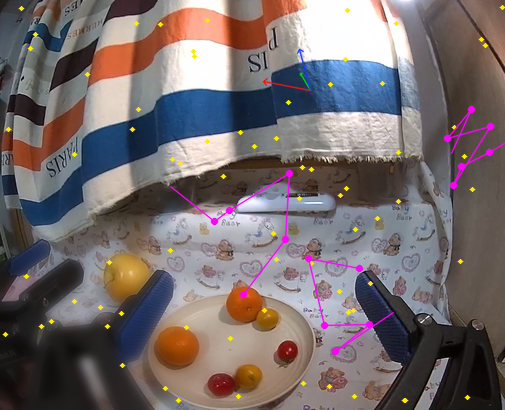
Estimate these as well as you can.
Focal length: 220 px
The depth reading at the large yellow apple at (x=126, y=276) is 30 cm.
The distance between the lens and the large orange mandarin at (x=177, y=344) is 19 cm.
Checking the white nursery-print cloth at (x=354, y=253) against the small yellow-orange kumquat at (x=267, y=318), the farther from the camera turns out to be the white nursery-print cloth.
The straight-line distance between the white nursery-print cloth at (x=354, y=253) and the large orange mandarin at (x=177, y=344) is 27 cm.
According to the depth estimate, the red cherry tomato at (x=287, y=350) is 20 cm from the camera.
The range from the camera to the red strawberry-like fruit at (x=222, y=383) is 16 cm.
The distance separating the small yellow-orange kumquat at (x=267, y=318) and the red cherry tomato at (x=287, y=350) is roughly 6 cm.
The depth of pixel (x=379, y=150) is 21 cm.
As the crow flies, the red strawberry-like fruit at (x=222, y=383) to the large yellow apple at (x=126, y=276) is 24 cm.
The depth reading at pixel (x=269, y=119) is 33 cm.
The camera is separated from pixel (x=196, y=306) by 29 cm.
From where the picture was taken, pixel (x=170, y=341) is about 20 cm away.
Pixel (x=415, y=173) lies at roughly 30 cm from the camera.
